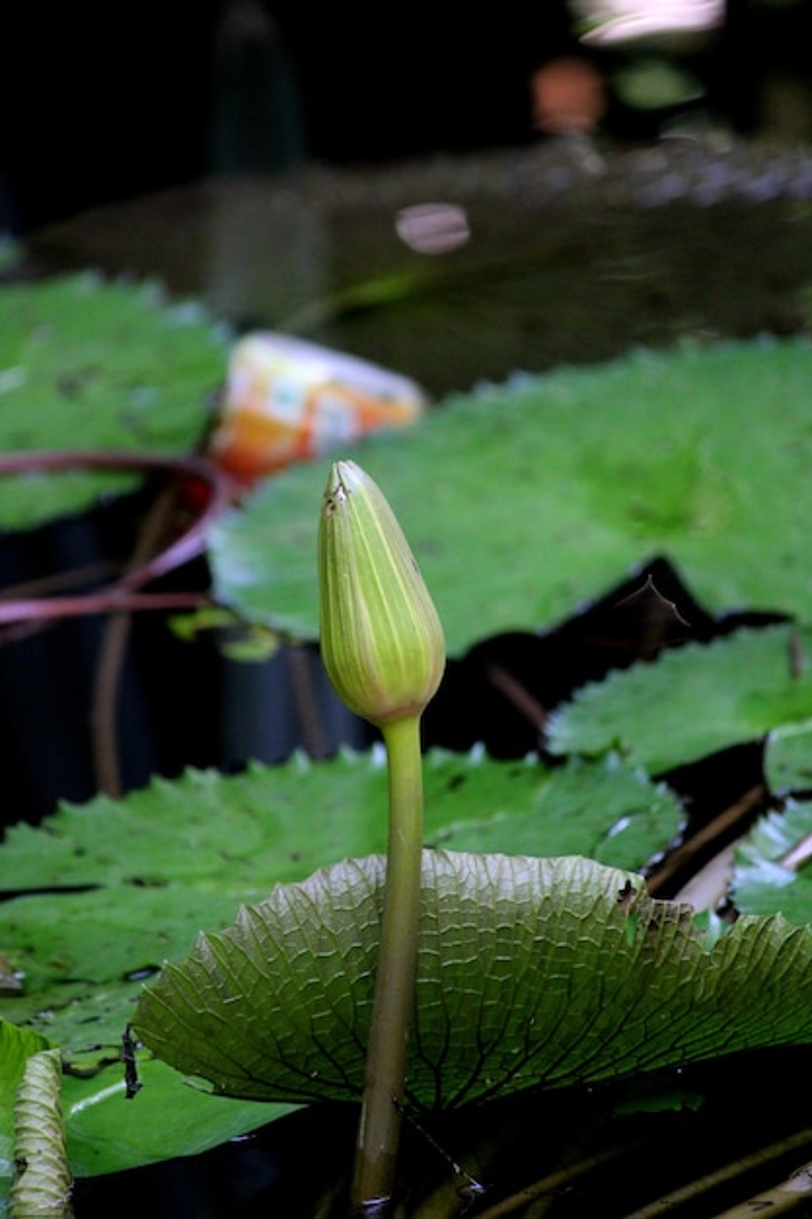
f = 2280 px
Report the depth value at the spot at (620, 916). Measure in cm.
Around 59.2 centimeters.
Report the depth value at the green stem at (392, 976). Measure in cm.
Around 58.0 centimeters.
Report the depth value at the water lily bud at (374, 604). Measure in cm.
Around 55.9 centimeters.
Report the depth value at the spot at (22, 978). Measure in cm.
Around 73.5 centimeters.
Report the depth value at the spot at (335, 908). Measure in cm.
Around 59.6 centimeters.
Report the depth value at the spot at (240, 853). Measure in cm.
Around 78.7 centimeters.
